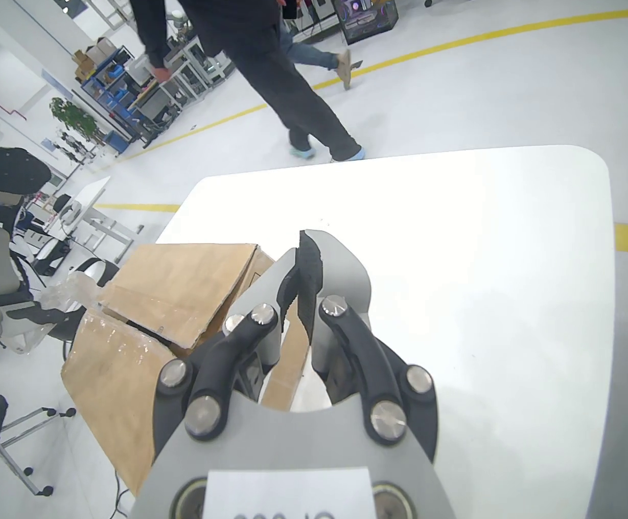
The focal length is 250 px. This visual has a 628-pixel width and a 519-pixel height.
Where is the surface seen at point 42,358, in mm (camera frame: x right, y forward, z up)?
(-2648, 2114, -971)

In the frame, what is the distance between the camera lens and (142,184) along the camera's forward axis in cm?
329.8

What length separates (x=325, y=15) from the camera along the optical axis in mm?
2544

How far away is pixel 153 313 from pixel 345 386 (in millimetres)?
289

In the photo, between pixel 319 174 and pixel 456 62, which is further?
pixel 456 62

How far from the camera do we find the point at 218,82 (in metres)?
4.265

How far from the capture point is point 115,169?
4833mm

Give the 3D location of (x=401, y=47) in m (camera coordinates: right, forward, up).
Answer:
(0.703, 1.874, 1.698)

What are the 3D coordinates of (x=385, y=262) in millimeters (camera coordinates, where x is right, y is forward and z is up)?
(100, 363, -6)

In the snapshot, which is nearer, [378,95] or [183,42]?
[378,95]

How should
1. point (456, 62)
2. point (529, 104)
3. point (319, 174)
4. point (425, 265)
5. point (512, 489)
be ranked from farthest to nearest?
1. point (456, 62)
2. point (529, 104)
3. point (319, 174)
4. point (425, 265)
5. point (512, 489)

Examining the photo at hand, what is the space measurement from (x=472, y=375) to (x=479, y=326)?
5.1 centimetres

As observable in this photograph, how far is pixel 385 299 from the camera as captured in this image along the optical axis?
13.25 inches

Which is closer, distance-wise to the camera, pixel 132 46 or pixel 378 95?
pixel 378 95

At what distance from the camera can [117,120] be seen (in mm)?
4553

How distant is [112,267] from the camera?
6.200 feet

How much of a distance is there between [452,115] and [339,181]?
122.0 cm

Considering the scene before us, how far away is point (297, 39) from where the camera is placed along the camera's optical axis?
2848 mm

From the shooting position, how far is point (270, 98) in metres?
1.048

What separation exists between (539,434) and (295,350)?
25.7 centimetres

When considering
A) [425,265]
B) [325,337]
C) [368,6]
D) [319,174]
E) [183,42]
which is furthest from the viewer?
[183,42]

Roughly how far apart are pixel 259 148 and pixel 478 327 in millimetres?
2300

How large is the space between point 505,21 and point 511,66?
0.565m
